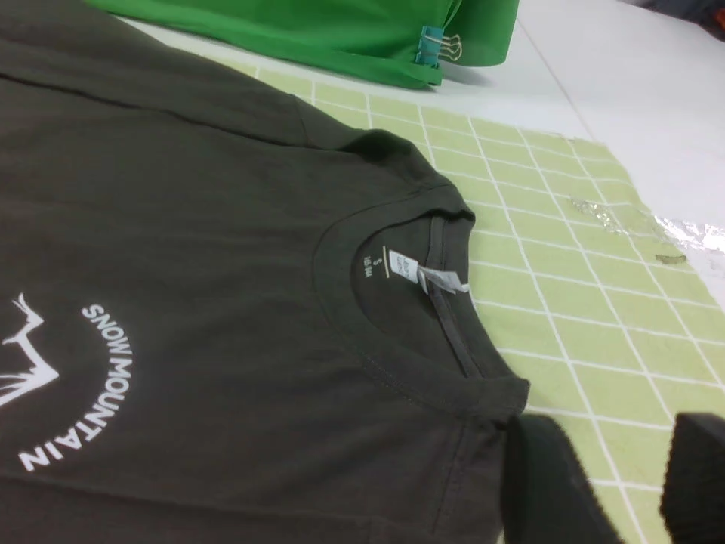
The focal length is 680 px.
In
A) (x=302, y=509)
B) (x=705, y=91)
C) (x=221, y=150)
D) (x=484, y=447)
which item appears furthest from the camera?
(x=705, y=91)

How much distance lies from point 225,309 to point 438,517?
0.473ft

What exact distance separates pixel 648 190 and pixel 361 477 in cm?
44.4

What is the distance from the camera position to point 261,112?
0.525 metres

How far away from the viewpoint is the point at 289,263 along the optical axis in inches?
15.22

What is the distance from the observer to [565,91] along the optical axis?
0.783m

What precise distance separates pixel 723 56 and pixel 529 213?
2.937ft

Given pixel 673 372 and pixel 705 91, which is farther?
pixel 705 91

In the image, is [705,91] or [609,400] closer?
[609,400]

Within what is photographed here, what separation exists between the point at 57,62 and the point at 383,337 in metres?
0.335

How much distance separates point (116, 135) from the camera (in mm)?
448

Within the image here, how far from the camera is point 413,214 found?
460mm

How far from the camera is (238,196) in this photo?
1.405 feet

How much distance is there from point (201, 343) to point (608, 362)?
22.6 cm

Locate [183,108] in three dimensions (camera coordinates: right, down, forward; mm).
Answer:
(-129, -118, 500)

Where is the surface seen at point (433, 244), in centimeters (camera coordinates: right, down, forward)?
(4.6, -1.8, 43.8)

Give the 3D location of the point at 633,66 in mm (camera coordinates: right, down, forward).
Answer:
(375, -284, 955)

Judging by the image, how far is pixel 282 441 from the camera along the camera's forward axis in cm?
28.5

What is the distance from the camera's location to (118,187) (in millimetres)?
402

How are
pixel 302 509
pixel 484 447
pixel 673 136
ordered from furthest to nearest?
pixel 673 136
pixel 484 447
pixel 302 509

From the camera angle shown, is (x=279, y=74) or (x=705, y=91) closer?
(x=279, y=74)

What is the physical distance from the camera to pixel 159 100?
500 millimetres

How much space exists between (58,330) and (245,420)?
9.3 cm
